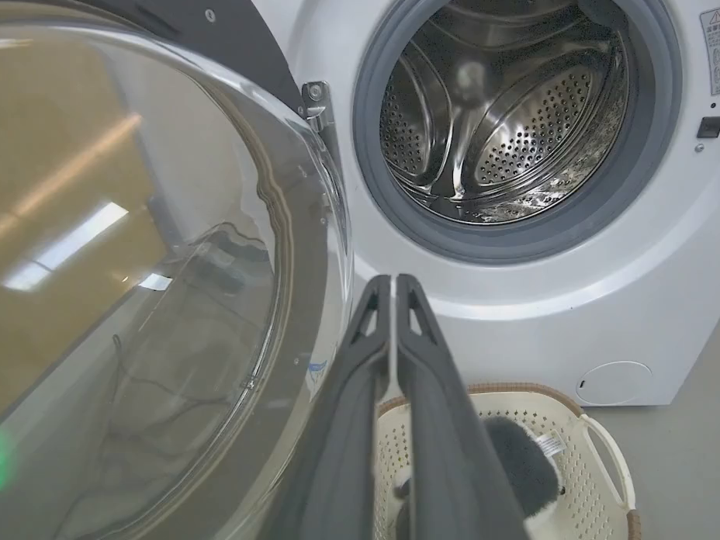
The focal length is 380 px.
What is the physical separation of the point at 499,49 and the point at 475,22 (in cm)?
6.7

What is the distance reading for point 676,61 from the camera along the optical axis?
12.65 inches

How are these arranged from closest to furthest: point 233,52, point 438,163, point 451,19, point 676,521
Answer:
point 233,52
point 676,521
point 451,19
point 438,163

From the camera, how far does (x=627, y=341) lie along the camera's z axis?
50.9 cm

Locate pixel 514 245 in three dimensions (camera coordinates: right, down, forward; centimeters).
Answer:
(19.9, -3.2, 47.3)

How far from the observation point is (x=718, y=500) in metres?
0.476

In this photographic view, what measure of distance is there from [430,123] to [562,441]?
618mm

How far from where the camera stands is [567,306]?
49.0 centimetres

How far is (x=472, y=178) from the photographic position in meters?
0.814

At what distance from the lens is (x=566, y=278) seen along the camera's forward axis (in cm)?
48.2

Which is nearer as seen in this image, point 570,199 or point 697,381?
point 570,199

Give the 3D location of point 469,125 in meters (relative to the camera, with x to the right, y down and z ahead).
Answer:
(0.225, -0.299, 0.753)

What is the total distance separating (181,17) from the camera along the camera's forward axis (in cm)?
23.3

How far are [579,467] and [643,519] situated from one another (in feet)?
0.511

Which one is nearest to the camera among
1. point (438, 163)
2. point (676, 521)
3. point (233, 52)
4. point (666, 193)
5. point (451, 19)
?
point (233, 52)

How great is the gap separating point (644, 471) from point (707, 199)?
0.426m

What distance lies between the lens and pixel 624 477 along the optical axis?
15.02 inches

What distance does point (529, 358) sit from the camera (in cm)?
55.4

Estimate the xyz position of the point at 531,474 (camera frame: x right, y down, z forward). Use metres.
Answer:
(0.212, 0.256, 0.450)

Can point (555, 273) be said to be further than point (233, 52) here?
Yes

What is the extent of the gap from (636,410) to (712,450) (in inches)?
4.72

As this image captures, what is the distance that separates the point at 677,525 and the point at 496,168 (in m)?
0.671

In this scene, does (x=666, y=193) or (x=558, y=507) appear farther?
(x=558, y=507)
